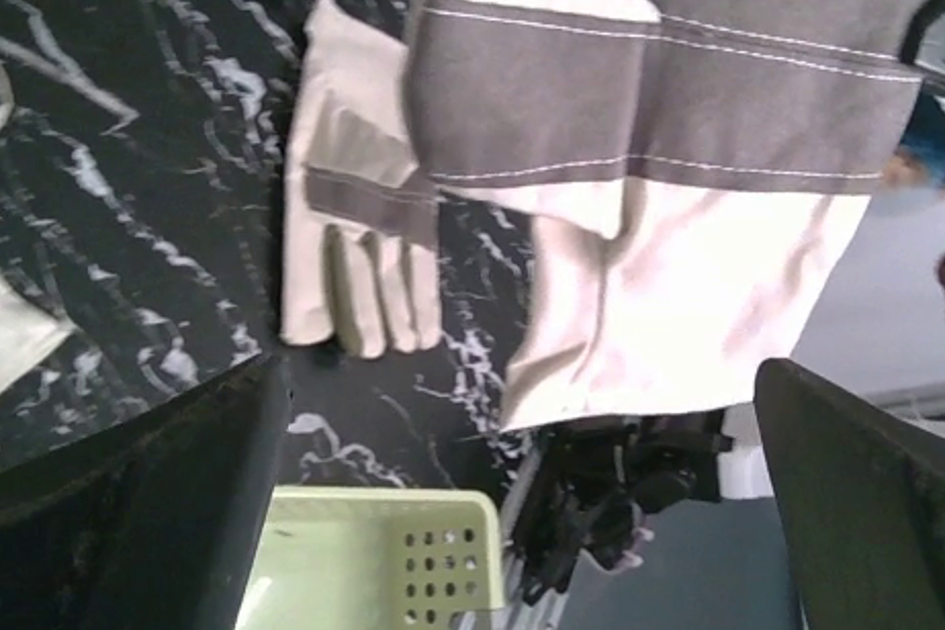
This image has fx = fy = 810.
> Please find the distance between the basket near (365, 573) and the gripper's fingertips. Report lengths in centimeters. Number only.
38.6
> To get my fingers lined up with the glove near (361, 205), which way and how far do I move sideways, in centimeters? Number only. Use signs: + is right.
-11.4
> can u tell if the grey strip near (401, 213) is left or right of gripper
left
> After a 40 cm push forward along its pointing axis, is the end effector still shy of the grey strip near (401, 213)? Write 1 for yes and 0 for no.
0
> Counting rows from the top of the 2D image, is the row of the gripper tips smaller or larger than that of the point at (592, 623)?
smaller
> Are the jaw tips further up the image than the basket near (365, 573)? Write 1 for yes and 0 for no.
1
